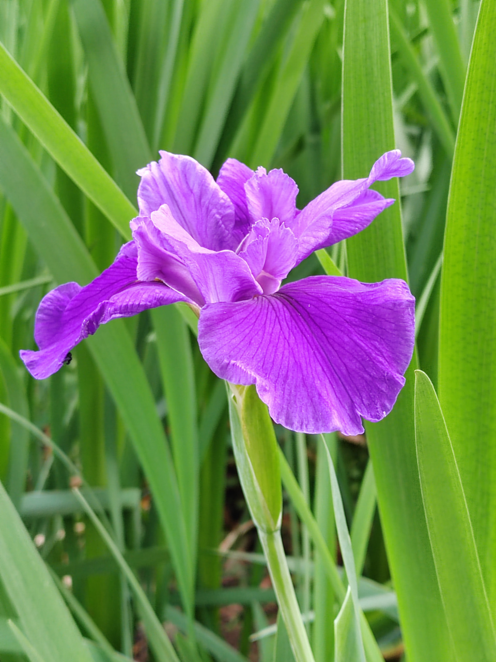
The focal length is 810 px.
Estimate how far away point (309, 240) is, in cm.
27.4
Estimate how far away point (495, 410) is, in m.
0.290
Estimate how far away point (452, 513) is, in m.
0.258
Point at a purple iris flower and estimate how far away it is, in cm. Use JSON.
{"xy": [245, 295], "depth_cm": 28.2}
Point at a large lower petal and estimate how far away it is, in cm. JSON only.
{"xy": [315, 349], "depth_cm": 26.3}
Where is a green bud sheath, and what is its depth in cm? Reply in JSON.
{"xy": [257, 456], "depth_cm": 28.5}
